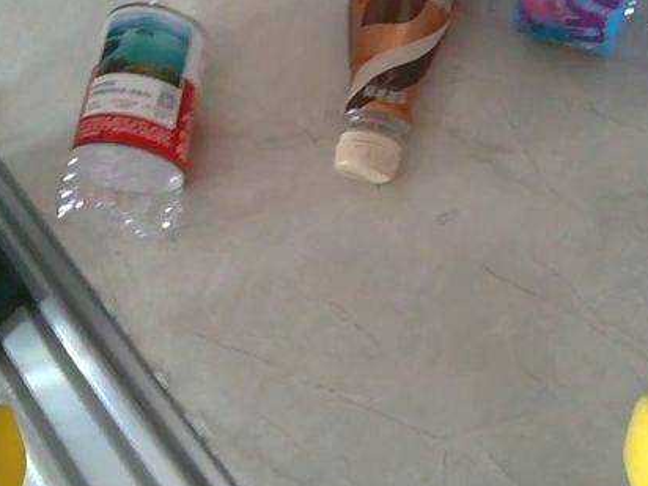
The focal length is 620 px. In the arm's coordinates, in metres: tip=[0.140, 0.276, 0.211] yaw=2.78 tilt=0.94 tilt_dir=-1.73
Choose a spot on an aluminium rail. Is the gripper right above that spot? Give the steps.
Aluminium rail: pixel (51, 340)
Where the gripper would land: (444, 479)
Error right in the picture ≈ -0.215 m
Error up in the picture ≈ 0.076 m
Picture right, in the arm's axes = (cos(yaw), sin(yaw)) = (cos(2.78), sin(2.78)) = (-0.935, 0.354)
Picture up, in the arm's axes = (-sin(yaw), cos(yaw)) = (-0.354, -0.935)
Move = error right * picture right + error up * picture up = -0.215 * (-0.935, 0.354) + 0.076 * (-0.354, -0.935) = (0.174, -0.147) m
Target = tip + move = (0.140, 0.276) + (0.174, -0.147) = (0.314, 0.129) m
Length of the move = sqrt(0.174^2 + (-0.147)^2) = 0.228 m
Lined up (within 0.02 m)? 0.228 >= 0.02, so no
